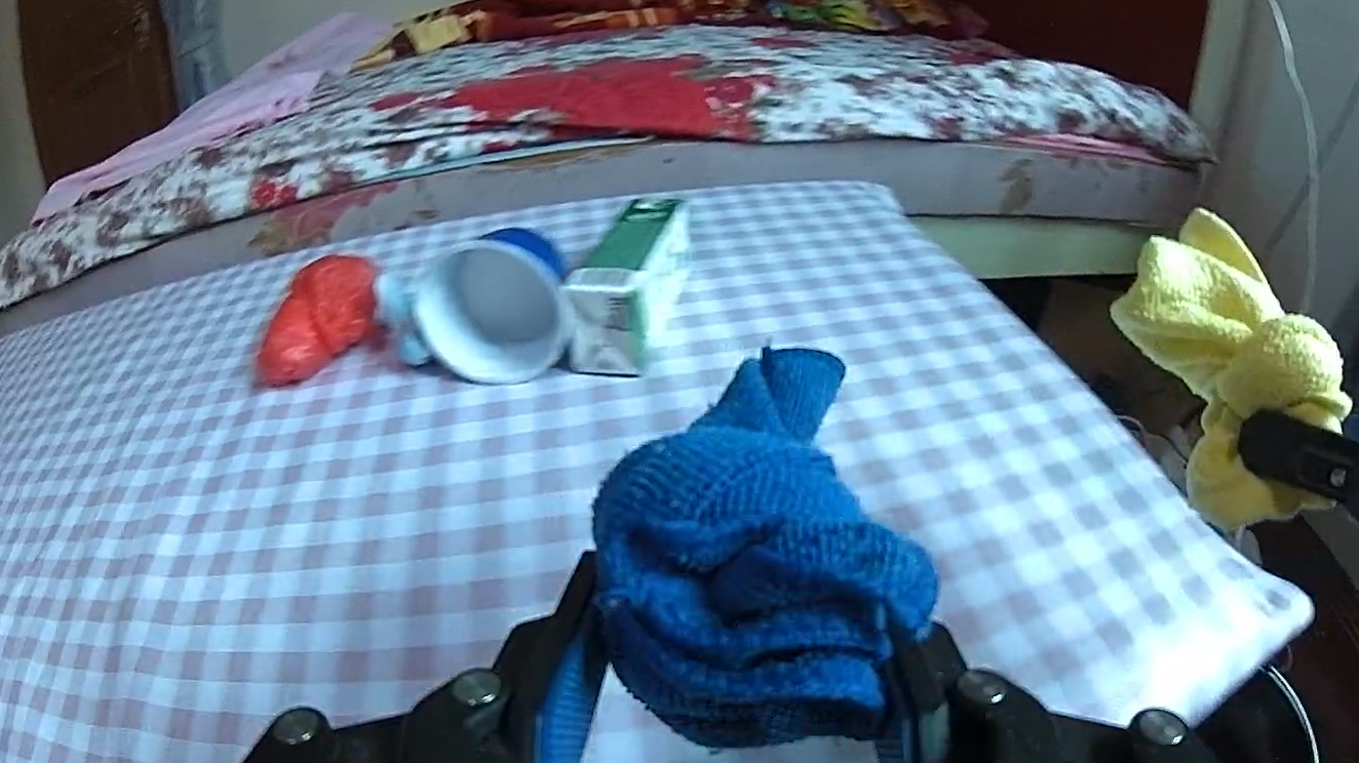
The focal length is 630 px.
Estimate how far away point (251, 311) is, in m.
0.398
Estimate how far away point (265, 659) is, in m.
0.189
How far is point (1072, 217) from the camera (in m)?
0.774
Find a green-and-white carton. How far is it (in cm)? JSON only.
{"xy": [622, 290], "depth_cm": 30.2}
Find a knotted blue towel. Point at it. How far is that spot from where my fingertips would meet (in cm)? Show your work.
Where the fingertips would meet: at (726, 573), depth ≈ 13.1 cm
Knotted blue towel: at (747, 587), depth ≈ 8.7 cm
Forward = object depth - fingertip depth = 8.7 - 13.1 = -4.4 cm
Right of the fingertips ≈ 0.3 cm
Down from the fingertips ≈ -1.0 cm
Straight-line distance = √(forward² + right² + down²) = √((-4.4)² + 0.3² + (-1.0)²) = 4.5 cm
